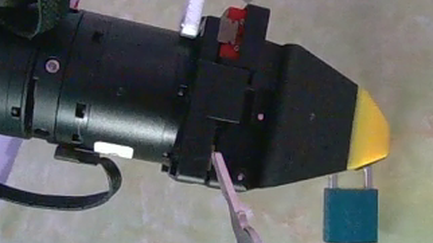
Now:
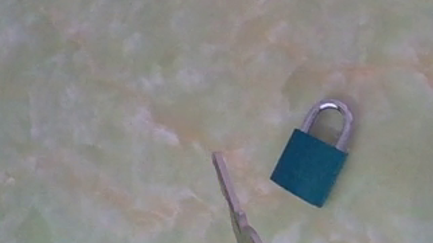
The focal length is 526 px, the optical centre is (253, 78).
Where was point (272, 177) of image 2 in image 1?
[326, 238]
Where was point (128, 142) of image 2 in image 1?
[215, 220]
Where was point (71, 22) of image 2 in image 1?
hidden
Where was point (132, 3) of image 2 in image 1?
hidden
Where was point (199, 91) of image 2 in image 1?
hidden
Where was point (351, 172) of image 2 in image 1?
[386, 228]
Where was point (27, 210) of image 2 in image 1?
out of view
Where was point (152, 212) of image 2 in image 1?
out of view
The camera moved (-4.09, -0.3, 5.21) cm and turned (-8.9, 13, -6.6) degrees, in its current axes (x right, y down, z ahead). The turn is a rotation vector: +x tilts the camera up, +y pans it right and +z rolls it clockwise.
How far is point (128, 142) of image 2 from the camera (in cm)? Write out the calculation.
Same point in image 1: (215, 220)
Lens distortion: small
Without the rotation = (215, 220) rotated by (8.9, -13, 6.6) degrees = (82, 127)
Parallax in x = 82 − 128 = -46 px
Pixels from centre = 82 − 253 = -171 px
Depth = (focal length × move right − pixels from centre × move ahead) ÷ parallax = (526 × (-4.09) − (-171) × 5.21) ÷ (-46) = (-2151.34 − (-890.91)) ÷ (-46) = -1260.43 ÷ (-46) = 27.4 cm
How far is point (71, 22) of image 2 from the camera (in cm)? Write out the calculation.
Same point in image 1: hidden, so can't triangulate
Estimated depth ≈ 33.0 cm
